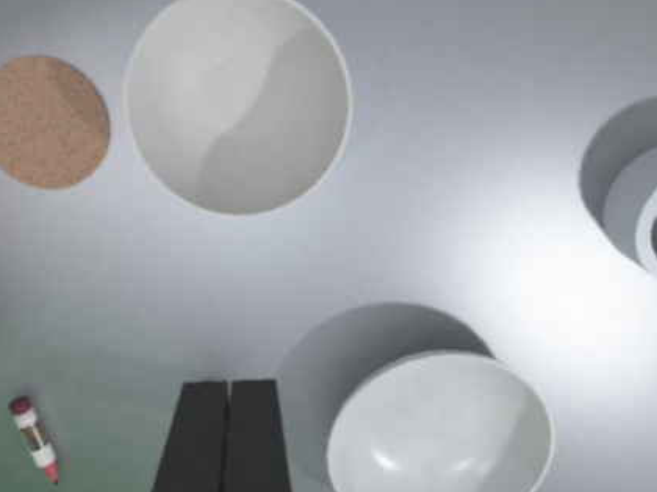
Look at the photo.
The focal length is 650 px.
Taking depth into account, the coaster at [43, 122] and the bowl at [238, 102] are 142 mm apart.
As far as I can tell, the coaster at [43, 122] is 454 mm from the camera.
The distance between the camera and the bowl at [238, 102] comes out to 463 mm.
